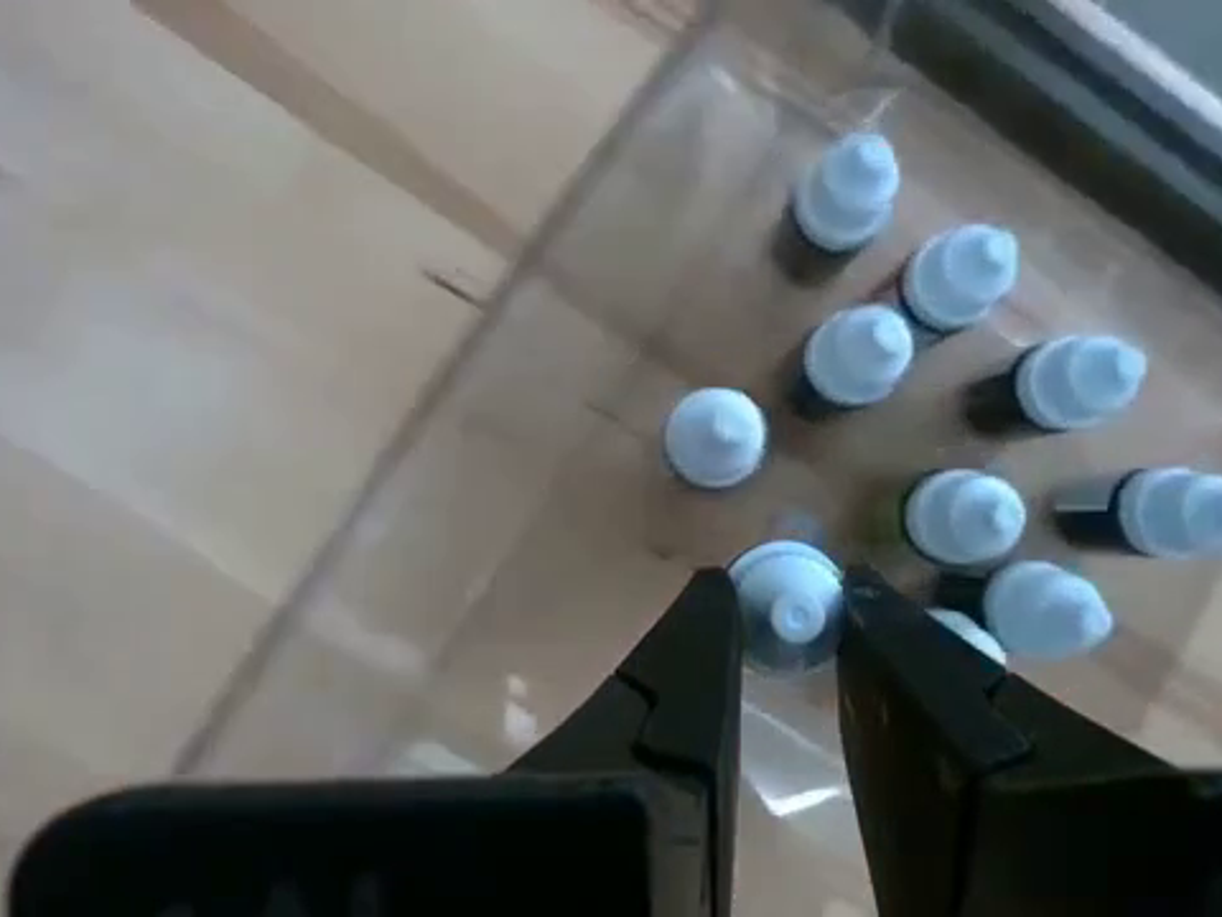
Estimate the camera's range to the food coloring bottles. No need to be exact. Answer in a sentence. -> Measured from the camera, the food coloring bottles is 15 centimetres away.
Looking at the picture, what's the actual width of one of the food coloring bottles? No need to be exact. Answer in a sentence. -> The real-world width of one of the food coloring bottles is close to 2 centimetres.
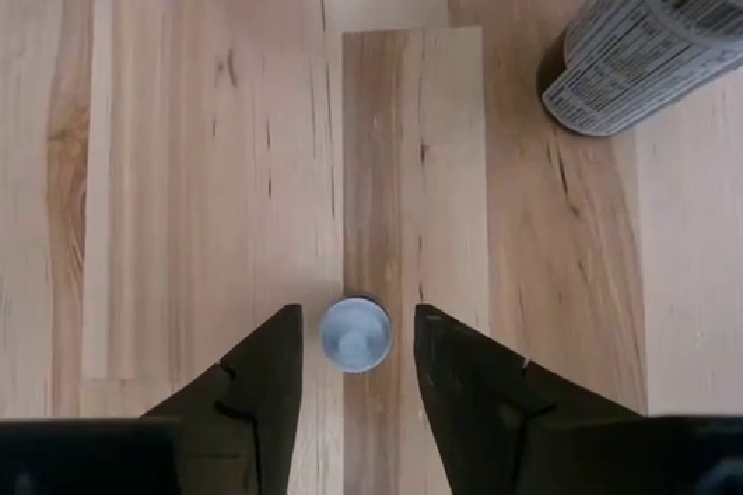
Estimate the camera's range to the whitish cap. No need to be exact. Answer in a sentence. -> Measured from the camera, the whitish cap is 11 centimetres away.
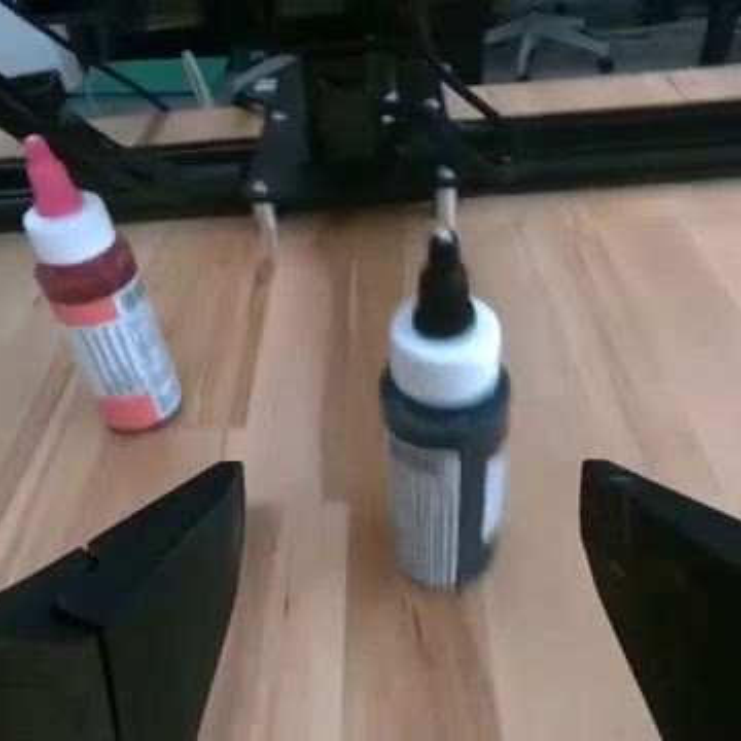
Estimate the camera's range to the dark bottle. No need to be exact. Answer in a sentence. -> Measured from the camera, the dark bottle is 17 centimetres away.
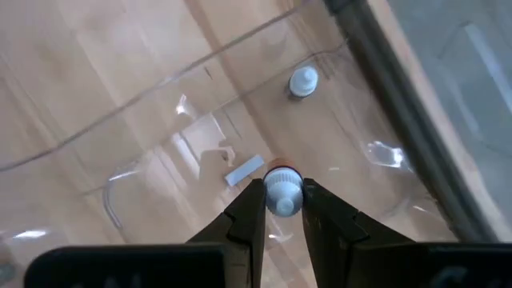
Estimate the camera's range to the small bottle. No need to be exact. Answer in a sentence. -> Measured from the camera, the small bottle is 10 centimetres away.
